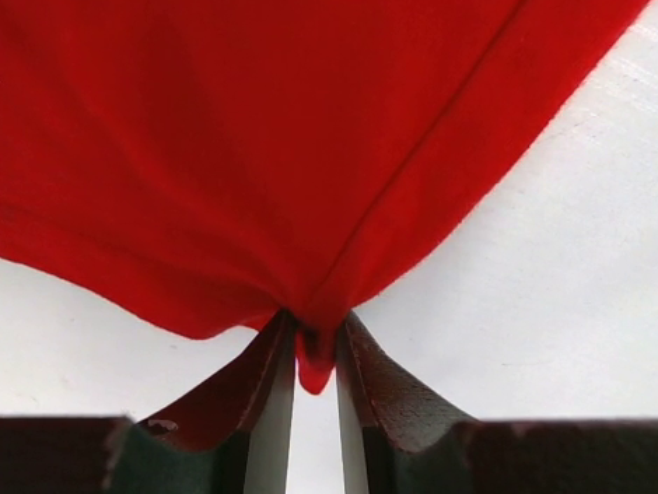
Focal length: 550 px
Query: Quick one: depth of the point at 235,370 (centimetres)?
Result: Approximately 10.0 cm.
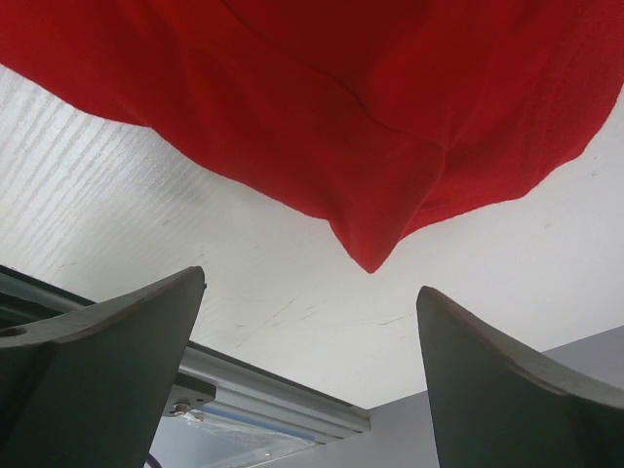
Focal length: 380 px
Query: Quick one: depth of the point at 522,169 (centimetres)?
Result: Approximately 15.6 cm.
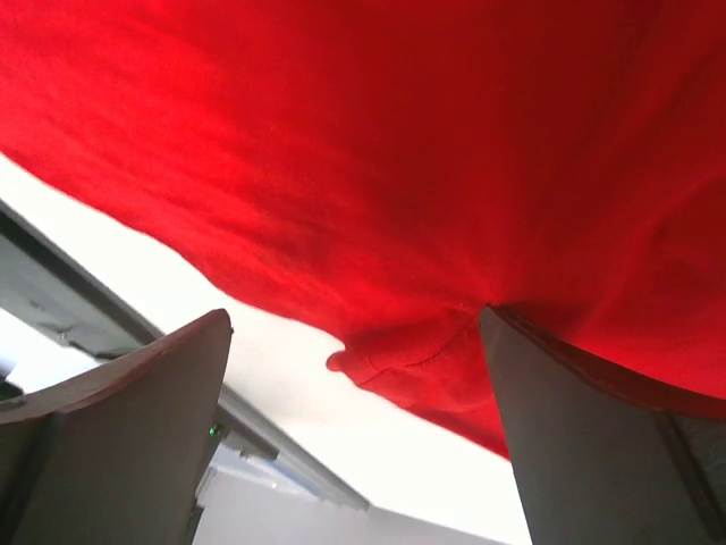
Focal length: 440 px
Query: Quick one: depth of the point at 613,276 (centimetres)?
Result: Approximately 11.3 cm.
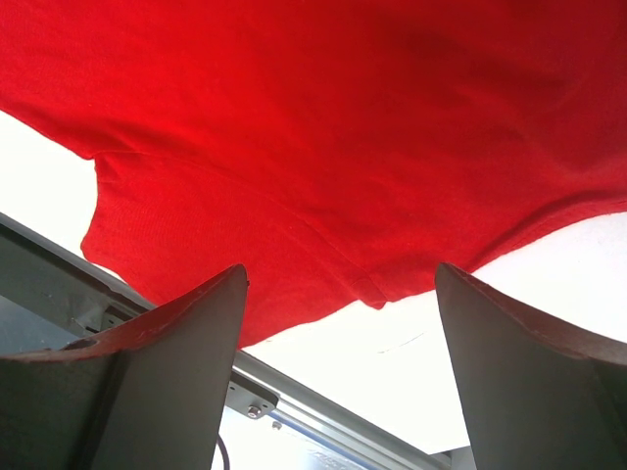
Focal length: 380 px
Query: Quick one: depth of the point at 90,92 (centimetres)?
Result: Approximately 20.5 cm.
